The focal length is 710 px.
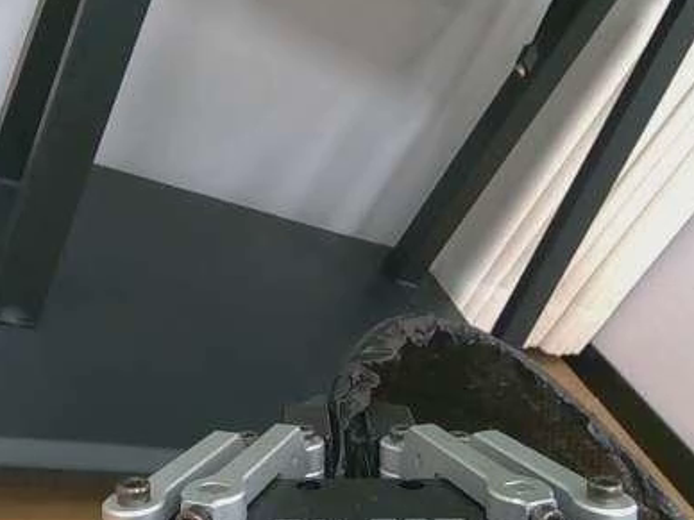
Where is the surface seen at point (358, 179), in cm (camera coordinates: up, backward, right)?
(11.5, -101.3, 1.6)

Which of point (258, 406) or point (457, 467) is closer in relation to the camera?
point (457, 467)

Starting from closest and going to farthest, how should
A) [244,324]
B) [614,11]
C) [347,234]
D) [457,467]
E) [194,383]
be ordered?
[457,467] → [194,383] → [244,324] → [614,11] → [347,234]

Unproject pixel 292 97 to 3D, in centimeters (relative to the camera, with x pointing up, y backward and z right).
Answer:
(20.5, -88.7, -6.9)

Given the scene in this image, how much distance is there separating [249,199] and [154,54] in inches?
9.69

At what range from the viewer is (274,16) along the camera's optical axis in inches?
31.88

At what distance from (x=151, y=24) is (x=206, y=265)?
27.1 cm

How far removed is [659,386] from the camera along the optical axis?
3.823 ft

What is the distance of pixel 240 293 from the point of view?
0.731m

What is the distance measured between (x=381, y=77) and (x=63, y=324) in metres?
0.542

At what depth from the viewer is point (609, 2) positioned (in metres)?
0.796

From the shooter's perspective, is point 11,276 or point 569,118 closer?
point 11,276

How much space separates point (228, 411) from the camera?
1.897 ft

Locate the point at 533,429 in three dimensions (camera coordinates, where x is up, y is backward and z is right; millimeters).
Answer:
(-74, -311, 81)

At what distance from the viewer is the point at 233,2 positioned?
0.779 meters

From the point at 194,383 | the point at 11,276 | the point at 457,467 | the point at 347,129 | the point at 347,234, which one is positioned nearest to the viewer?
the point at 457,467

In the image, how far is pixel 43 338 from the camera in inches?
20.80

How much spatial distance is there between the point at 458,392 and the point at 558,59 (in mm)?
616

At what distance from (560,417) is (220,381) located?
0.359 meters

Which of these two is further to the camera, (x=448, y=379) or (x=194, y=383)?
(x=194, y=383)

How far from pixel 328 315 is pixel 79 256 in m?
0.282

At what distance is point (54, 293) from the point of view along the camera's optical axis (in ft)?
1.886

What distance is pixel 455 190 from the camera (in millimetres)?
903
